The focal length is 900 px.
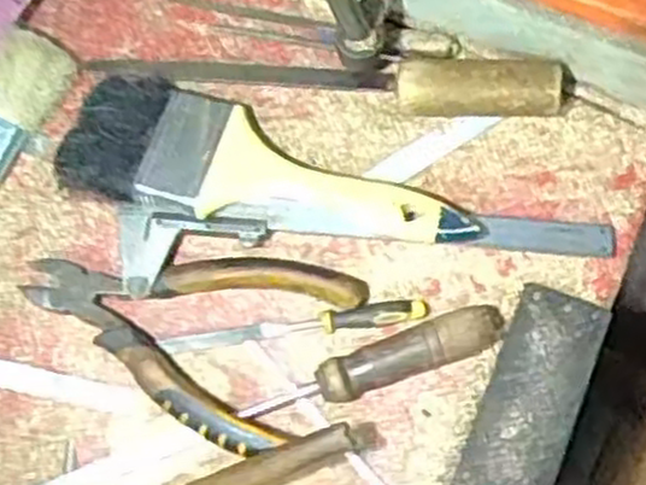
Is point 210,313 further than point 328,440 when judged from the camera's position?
Yes

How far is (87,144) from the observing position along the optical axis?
42.1 centimetres

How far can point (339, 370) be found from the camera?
0.397 metres

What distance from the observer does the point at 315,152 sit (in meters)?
0.439

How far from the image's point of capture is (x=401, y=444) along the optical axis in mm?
410

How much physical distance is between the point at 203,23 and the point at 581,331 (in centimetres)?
23.8

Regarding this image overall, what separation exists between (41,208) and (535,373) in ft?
0.816

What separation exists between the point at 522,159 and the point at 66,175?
0.215m

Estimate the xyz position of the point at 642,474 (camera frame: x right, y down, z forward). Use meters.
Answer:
(0.215, 0.156, 0.602)

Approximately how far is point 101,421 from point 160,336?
4.7cm

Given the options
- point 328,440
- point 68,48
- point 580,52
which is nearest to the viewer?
point 328,440

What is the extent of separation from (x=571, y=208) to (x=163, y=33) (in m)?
0.221

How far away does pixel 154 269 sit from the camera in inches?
16.46

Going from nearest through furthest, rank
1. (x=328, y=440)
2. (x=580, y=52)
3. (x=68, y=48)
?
(x=328, y=440)
(x=580, y=52)
(x=68, y=48)

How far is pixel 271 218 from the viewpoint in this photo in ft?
1.395

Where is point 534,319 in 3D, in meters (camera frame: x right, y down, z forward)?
(0.096, 0.035, 0.409)

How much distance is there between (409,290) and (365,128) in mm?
82

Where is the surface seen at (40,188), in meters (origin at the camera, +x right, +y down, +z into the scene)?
(-0.139, -0.026, 0.448)

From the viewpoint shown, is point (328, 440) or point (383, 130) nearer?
point (328, 440)

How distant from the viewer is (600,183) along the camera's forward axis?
1.403ft

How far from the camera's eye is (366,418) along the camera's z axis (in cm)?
41.3

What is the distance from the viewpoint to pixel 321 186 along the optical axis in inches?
16.49

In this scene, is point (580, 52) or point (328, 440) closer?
point (328, 440)
